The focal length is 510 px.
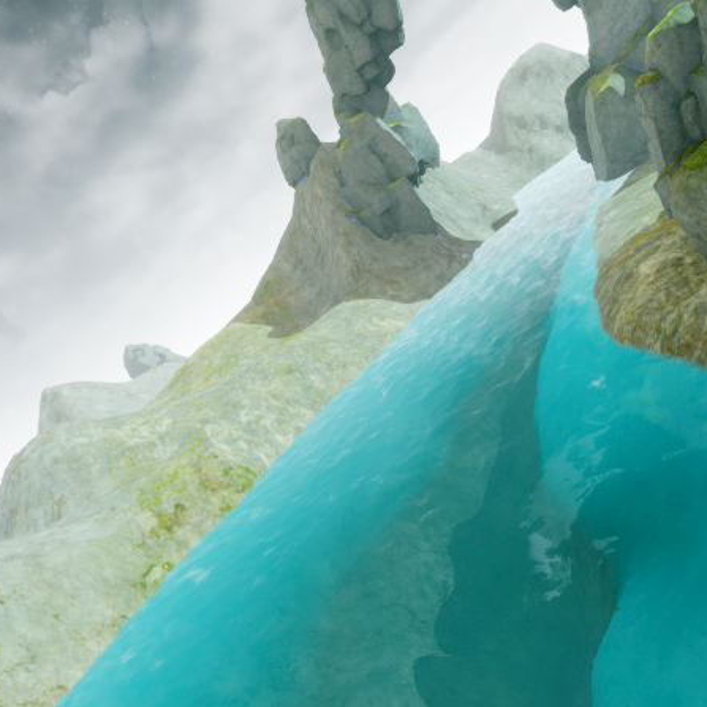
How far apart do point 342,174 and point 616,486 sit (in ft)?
116

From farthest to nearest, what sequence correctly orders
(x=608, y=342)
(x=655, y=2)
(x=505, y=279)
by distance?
(x=505, y=279) > (x=655, y=2) > (x=608, y=342)

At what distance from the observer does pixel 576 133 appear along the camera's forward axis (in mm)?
39460

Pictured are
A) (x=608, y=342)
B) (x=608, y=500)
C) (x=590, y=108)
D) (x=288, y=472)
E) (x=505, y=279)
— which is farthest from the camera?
(x=505, y=279)

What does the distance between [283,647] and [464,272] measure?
28.7 metres

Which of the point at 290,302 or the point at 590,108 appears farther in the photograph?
the point at 290,302

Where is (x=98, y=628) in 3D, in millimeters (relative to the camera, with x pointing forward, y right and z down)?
(19329, -9635, 10512)

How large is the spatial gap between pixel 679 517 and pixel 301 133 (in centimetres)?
4602

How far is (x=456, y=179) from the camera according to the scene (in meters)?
49.6

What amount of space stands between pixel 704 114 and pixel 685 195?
7.10 metres

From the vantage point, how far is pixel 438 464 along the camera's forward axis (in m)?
24.1

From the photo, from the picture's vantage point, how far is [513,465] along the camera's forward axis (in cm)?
2331

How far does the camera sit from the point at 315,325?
1450 inches

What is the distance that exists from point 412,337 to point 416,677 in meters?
20.6

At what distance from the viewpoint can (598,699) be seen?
30.3 ft

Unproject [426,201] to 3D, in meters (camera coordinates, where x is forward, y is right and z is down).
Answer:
(45.63, 6.62, -13.44)

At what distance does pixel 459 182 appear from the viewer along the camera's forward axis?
49.4m

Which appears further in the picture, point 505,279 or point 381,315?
point 505,279

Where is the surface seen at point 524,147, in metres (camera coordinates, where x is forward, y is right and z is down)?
(63.91, 21.64, -25.70)

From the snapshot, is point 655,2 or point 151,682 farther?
point 655,2

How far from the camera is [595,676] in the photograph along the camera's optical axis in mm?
9569

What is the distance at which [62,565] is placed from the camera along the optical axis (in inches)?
826

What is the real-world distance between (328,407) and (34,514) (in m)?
16.4
